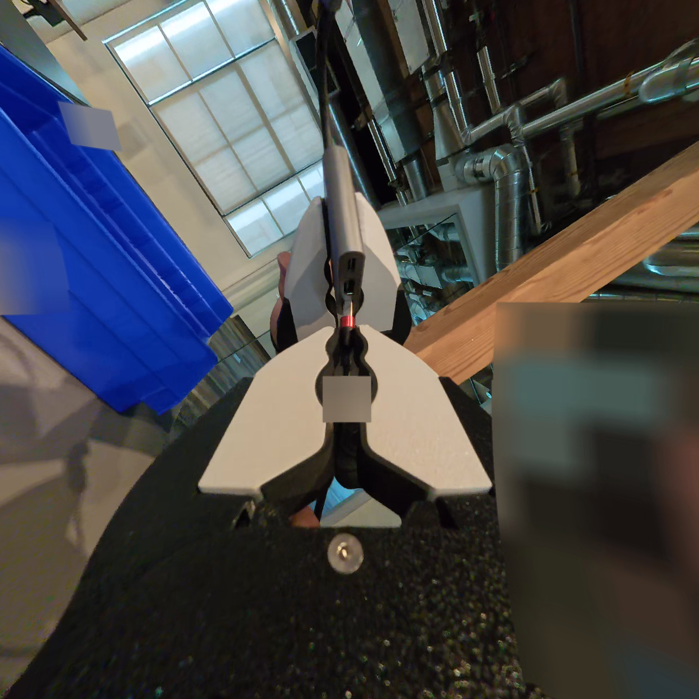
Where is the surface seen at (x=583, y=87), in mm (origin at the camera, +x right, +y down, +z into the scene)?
(1364, -1530, 1713)

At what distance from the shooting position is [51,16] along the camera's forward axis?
1.857 m

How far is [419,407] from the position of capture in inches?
3.26

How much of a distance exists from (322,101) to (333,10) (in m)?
0.034

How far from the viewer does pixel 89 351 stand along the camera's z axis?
9.28 inches

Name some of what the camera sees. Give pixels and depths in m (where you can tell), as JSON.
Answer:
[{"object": "wooden beam", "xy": [567, 272], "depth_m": 0.883}, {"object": "black USB cable", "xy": [346, 335]}, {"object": "grey hub", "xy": [342, 212], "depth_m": 0.122}]

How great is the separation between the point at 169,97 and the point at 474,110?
405.3cm

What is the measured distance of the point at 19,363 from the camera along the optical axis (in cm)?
20.8

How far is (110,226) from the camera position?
0.363m

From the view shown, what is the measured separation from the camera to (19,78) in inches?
10.22

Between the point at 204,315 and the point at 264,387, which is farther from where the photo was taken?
the point at 204,315

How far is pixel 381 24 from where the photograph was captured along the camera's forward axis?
2.600 metres

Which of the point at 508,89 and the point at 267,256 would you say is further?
the point at 267,256

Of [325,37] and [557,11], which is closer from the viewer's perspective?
[325,37]

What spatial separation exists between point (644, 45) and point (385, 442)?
9.571 feet

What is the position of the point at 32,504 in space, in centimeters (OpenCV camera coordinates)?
(-17.9, 8.8, 16.6)

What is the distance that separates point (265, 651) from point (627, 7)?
3001 mm

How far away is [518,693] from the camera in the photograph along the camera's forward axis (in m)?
0.036
